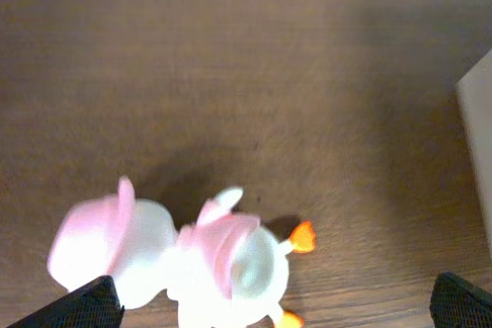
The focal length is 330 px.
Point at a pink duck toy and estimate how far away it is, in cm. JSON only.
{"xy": [216, 262], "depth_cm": 14.4}
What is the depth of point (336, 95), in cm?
21.9
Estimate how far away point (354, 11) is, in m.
0.240
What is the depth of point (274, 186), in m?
0.200
